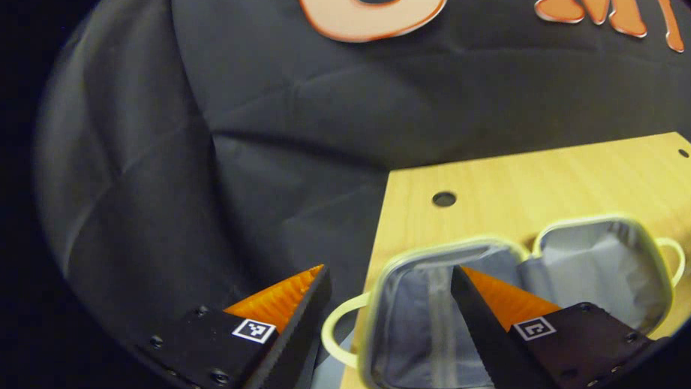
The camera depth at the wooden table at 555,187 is 15 inches.
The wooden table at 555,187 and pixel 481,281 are 18 inches apart.
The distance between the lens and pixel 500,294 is 4 inches.
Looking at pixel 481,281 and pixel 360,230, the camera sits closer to pixel 481,281.
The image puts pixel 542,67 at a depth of 12 inches.
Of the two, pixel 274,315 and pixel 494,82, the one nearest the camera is pixel 274,315.
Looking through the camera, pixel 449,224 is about 16 inches away.
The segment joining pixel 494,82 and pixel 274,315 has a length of 21 inches.
